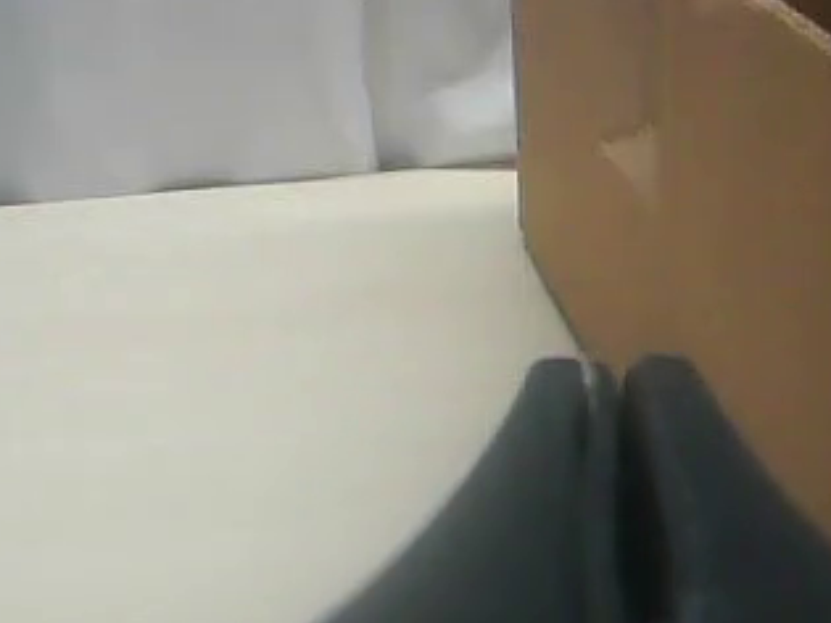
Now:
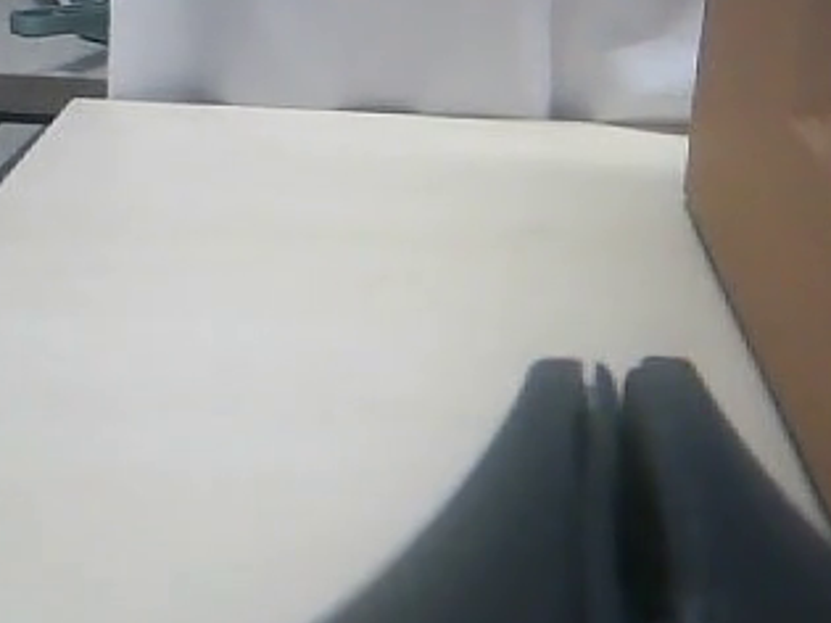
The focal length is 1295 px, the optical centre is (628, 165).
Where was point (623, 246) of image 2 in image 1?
[463, 294]
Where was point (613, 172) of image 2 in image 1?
[447, 218]
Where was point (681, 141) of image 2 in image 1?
[511, 177]
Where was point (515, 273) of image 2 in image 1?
[353, 338]
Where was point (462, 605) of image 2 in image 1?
on the gripper
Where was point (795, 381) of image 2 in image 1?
hidden
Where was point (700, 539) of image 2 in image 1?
on the gripper
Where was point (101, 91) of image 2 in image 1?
out of view
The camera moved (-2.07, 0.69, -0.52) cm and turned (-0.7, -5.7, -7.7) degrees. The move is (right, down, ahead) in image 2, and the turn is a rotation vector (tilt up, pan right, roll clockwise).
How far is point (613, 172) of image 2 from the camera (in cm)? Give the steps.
Match in image 1: (447, 218)
Lens distortion: small
With the camera's turn undone = (447, 218) rotated by (0.7, 5.7, 7.7) degrees = (572, 186)
Shift in x = 572 - 613 = -41 px
Pixels from centre = 572 - 628 = -56 px
Depth = (focal length * move right - pixels from centre * move ahead) / shift = (1295 * (-2.07) - (-56) * (-0.52)) / (-41) = (-2680.65 - 29.12) / (-41) = -2709.77 / (-41) = 66.1 cm
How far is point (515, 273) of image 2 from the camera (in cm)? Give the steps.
Match in image 1: (353, 338)
Lens distortion: small
With the camera's turn undone = (353, 338) rotated by (0.7, 5.7, 7.7) degrees = (466, 290)
Shift in x = 466 - 515 = -49 px
Pixels from centre = 466 - 628 = -162 px
Depth = (focal length * move right - pixels from centre * move ahead) / shift = (1295 * (-2.07) - (-162) * (-0.52)) / (-49) = (-2680.65 - 84.24) / (-49) = -2764.89 / (-49) = 56.4 cm
